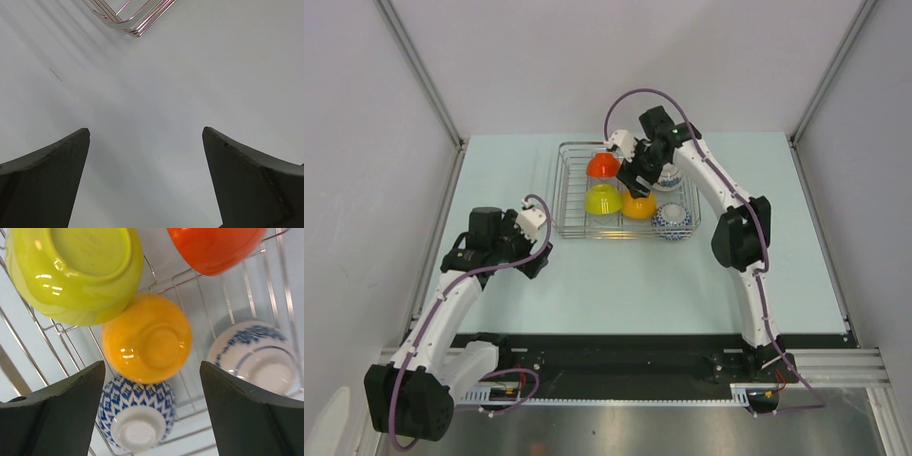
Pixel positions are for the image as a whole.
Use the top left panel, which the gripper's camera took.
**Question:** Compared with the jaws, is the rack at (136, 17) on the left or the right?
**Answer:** Confirmed: left.

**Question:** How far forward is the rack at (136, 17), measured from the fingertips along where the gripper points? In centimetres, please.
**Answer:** 18.7 cm or so.

